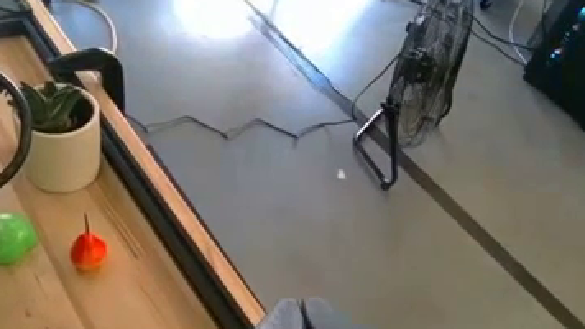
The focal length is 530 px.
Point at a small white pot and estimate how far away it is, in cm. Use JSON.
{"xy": [61, 166], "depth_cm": 49.0}
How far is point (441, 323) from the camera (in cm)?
158.6
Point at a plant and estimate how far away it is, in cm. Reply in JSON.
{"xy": [55, 101], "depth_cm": 47.7}
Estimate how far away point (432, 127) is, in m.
2.04
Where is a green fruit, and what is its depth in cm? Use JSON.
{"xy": [4, 239], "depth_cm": 45.0}
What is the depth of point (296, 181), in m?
1.86
